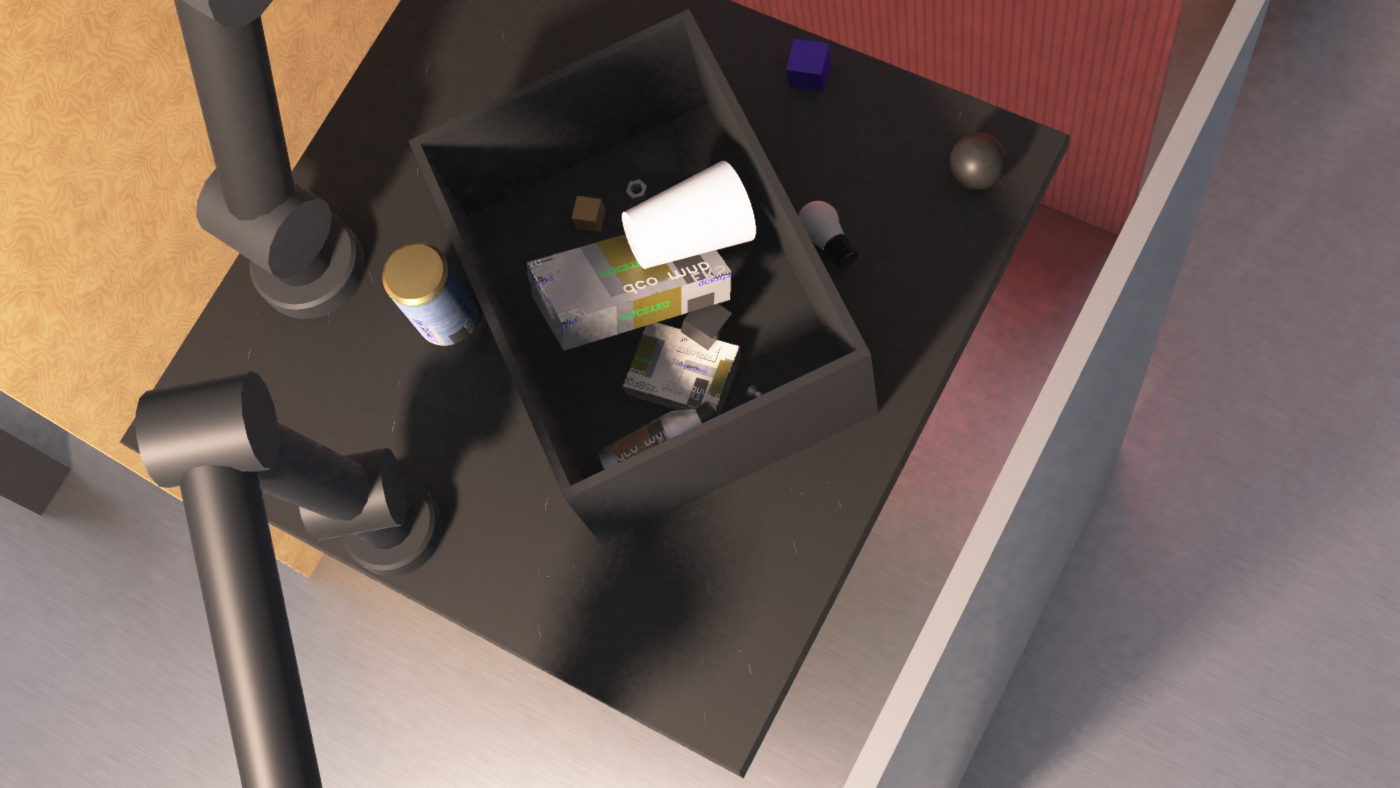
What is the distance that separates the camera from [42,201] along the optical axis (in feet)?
5.696

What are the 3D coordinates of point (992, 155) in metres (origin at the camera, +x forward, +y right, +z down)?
(1.670, 0.289, -0.236)

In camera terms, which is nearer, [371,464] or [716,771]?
[371,464]

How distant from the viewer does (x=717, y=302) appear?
5.383 ft

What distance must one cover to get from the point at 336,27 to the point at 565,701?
3.474 feet

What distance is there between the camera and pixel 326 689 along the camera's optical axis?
261.1cm

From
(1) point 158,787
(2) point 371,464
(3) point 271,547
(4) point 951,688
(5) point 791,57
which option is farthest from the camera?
(1) point 158,787

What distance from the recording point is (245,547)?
4.005 feet

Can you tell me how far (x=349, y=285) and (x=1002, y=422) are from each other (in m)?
1.192

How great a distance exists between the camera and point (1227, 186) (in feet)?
8.763

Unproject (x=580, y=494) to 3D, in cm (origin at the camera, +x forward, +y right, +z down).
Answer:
(149.8, -10.6, 8.9)

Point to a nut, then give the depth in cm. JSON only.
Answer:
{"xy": [637, 185], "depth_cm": 176.4}

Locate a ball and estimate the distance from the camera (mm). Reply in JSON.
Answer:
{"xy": [978, 161], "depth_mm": 1669}

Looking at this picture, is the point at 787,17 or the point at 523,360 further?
the point at 787,17

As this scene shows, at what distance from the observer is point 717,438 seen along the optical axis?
1.521 metres

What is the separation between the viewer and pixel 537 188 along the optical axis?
5.855 ft

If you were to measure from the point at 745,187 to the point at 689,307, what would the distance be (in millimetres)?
188

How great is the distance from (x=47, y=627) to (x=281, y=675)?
1.661 metres

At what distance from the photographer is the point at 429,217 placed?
5.888 ft
